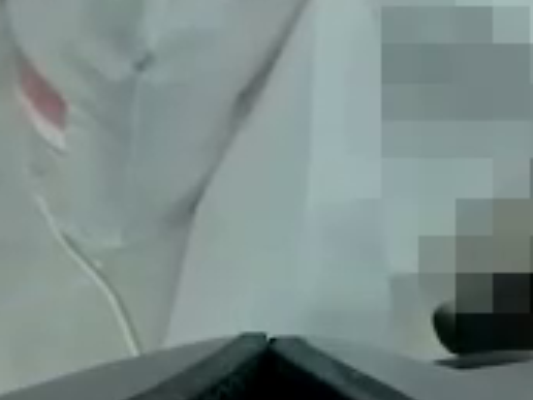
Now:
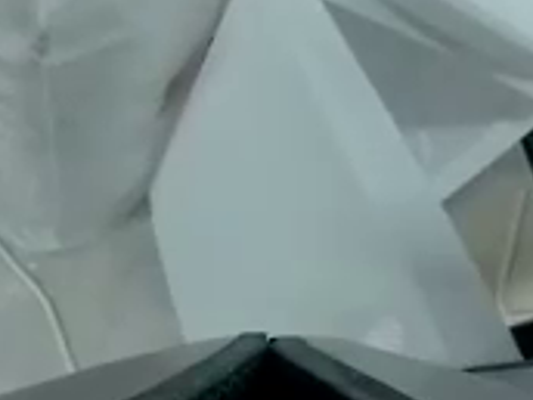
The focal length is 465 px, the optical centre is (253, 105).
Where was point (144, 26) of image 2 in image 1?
[231, 45]
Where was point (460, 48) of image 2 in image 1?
[517, 69]
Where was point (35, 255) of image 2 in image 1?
[98, 253]
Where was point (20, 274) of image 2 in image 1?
[83, 271]
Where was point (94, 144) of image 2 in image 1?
[167, 150]
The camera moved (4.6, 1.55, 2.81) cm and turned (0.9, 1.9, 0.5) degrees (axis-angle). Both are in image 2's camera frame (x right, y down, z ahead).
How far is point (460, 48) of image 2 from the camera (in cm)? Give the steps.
Same point in image 1: (517, 69)
Lens distortion: too large to triangulate
Depth ≈ 30.4 cm
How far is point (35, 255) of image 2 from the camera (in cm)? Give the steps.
Same point in image 1: (98, 253)
Lens distortion: too large to triangulate
Depth ≈ 48.4 cm
